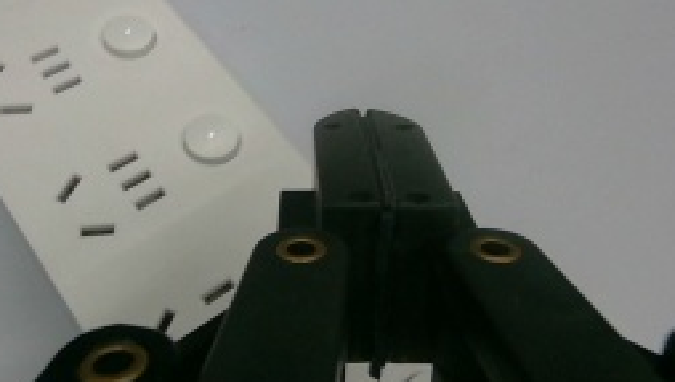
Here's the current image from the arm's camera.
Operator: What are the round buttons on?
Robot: The power strip
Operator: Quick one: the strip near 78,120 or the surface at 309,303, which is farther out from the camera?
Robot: strip near 78,120
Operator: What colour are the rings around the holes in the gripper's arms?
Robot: They are a brassy gold colour.
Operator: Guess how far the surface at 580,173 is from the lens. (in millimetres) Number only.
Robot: 208
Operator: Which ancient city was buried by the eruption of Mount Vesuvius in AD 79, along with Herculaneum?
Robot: Pompeii
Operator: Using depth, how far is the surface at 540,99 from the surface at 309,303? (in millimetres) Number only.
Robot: 182
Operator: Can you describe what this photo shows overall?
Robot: A dark gripper with two closed jaws reaches into view from the bottom of the photo. To its left is a power strip with sets of slots and two round buttons, resting on a plain, pale surface. A small piece of something white shows at the bottom edge.
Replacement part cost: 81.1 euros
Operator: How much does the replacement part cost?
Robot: The replacement part costs 81.1 euros.
